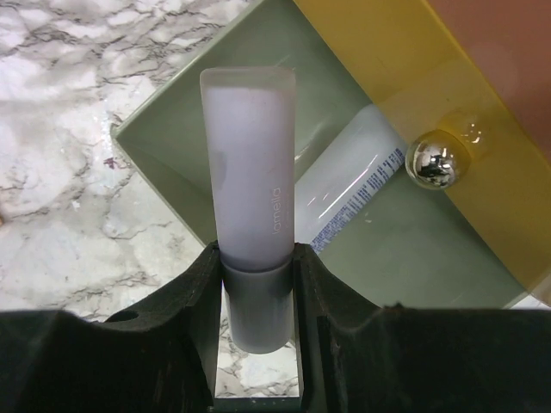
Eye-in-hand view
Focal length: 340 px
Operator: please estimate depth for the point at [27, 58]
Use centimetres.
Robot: Approximately 25.7 centimetres
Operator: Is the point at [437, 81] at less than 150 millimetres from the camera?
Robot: Yes
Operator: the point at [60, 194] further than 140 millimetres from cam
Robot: Yes
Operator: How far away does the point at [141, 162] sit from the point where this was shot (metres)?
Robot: Approximately 0.185 metres
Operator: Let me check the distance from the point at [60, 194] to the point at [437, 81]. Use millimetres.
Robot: Approximately 283 millimetres
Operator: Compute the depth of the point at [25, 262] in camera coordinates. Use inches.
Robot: Approximately 11.1 inches
